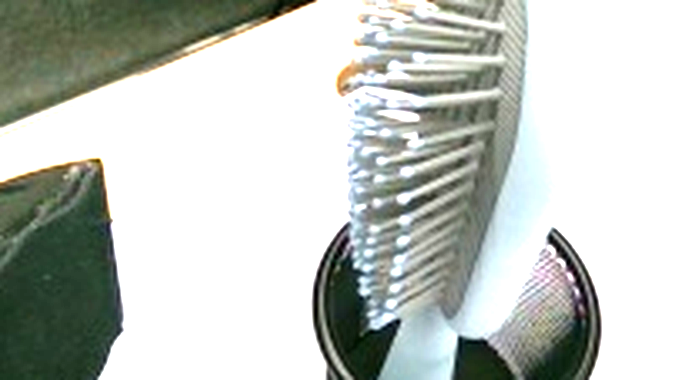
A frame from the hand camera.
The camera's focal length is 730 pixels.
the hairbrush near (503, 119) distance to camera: 5.0 in
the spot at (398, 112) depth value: 5.5 in
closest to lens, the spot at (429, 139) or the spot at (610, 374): the spot at (429, 139)
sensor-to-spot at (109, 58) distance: 52.3 in
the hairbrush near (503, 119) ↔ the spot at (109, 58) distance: 50.8 in
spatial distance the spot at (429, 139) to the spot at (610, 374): 8.8 in
